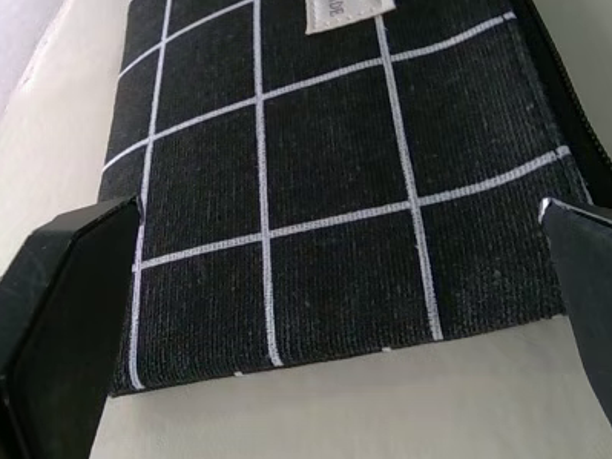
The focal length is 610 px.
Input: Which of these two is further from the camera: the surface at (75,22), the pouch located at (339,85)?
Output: surface at (75,22)
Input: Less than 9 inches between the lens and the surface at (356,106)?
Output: yes
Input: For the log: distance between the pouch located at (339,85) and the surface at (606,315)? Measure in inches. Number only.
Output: 3.7
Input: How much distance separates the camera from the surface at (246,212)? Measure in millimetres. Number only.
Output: 148
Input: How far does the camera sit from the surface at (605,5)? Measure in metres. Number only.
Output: 0.153
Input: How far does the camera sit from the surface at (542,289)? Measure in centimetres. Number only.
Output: 11.6
